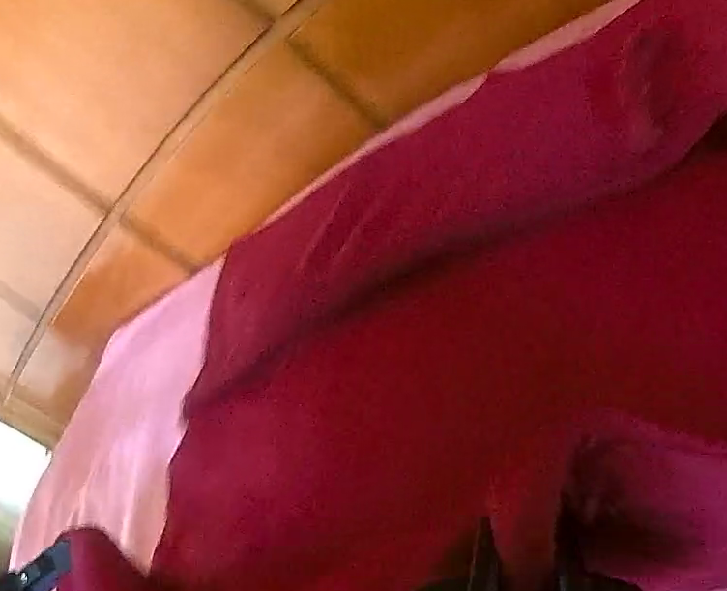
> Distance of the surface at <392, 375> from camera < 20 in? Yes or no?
Yes.
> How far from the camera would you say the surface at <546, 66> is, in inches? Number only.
11.5
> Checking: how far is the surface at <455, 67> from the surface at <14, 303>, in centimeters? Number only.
88.1
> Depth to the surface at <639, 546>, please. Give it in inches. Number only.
4.6
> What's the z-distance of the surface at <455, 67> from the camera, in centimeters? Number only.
55.3
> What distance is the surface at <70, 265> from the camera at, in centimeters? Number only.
87.8
